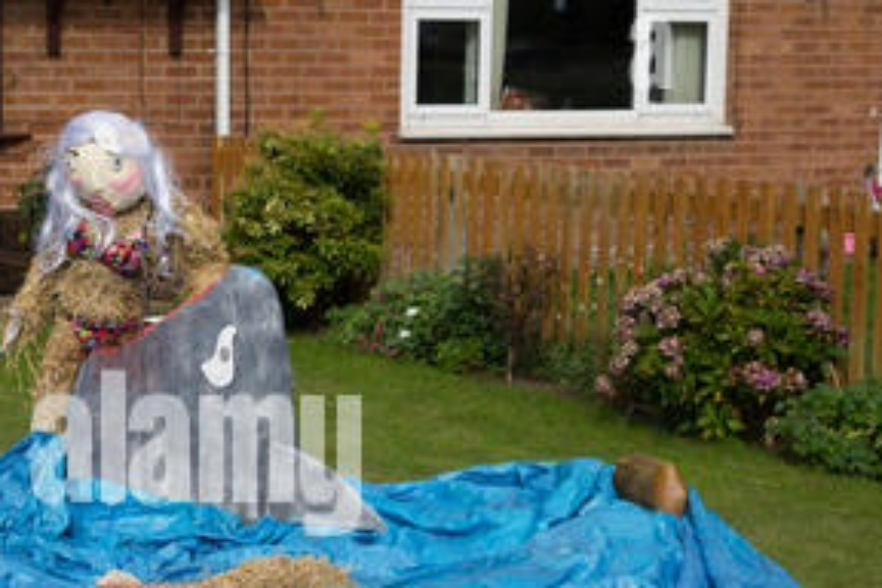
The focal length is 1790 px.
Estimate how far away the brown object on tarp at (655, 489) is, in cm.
678.5
